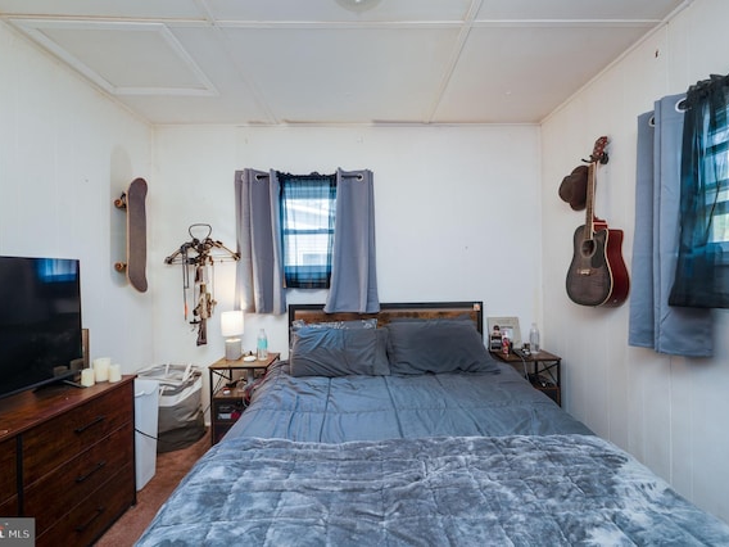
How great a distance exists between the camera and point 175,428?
2.34 meters

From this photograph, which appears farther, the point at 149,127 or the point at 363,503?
the point at 149,127

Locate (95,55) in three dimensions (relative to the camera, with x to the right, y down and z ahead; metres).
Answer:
(-1.59, -1.29, 1.84)

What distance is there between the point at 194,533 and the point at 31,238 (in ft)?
5.95

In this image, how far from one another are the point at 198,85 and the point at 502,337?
9.96ft

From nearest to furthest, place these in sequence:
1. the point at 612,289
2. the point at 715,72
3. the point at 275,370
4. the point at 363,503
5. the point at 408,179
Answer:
the point at 363,503 < the point at 715,72 < the point at 612,289 < the point at 275,370 < the point at 408,179

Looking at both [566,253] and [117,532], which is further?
[566,253]

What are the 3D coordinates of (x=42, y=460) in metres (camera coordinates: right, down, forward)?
(-1.33, 0.77, 1.28)

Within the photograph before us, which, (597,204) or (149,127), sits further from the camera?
(149,127)

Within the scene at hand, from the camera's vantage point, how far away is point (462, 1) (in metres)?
1.53

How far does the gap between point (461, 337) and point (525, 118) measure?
1.95m

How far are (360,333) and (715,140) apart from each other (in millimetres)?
2078

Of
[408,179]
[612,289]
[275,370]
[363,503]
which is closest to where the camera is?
[363,503]

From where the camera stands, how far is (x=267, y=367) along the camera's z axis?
2.49 metres

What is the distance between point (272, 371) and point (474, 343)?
59.3 inches

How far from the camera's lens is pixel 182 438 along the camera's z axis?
2382 millimetres

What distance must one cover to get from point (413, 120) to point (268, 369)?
238 cm

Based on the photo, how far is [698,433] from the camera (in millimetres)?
1575

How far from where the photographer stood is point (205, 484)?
1.03m

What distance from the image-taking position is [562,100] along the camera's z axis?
249cm

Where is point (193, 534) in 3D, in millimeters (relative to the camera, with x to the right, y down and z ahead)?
(-457, 695, 838)

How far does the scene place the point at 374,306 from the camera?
8.87 ft

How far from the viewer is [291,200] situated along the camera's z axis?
2725 millimetres
